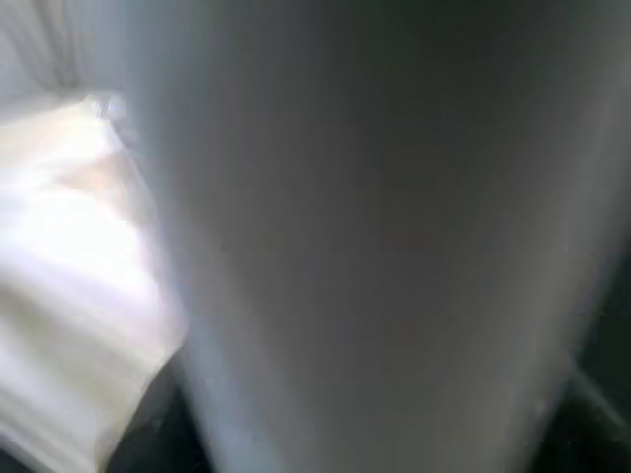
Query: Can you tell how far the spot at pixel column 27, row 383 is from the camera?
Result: The camera is 6.4in from the spot at pixel column 27, row 383.
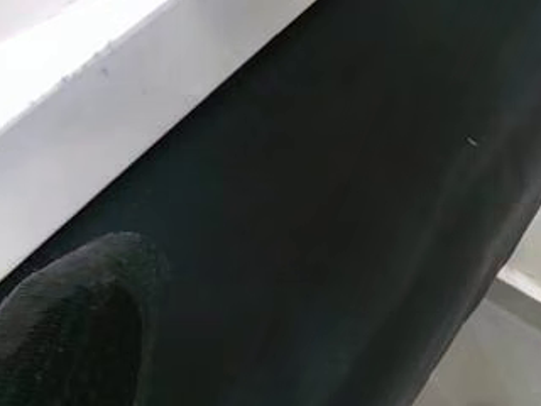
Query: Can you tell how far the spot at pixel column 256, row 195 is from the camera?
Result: The camera is 6.2in from the spot at pixel column 256, row 195.
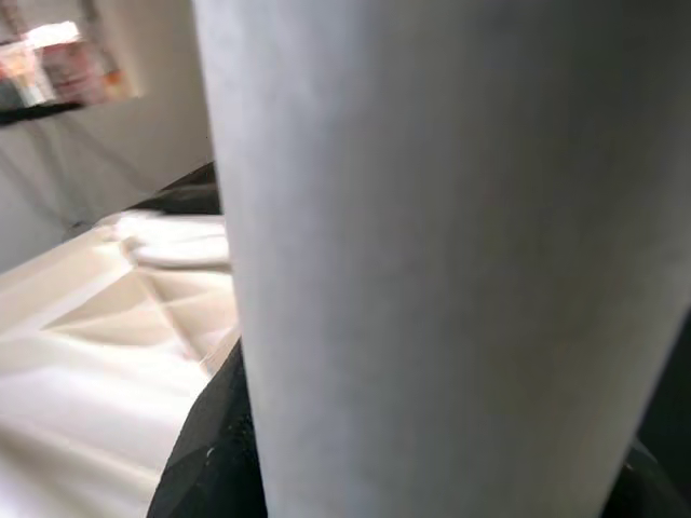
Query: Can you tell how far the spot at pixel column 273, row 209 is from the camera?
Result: The camera is 1.9in from the spot at pixel column 273, row 209.
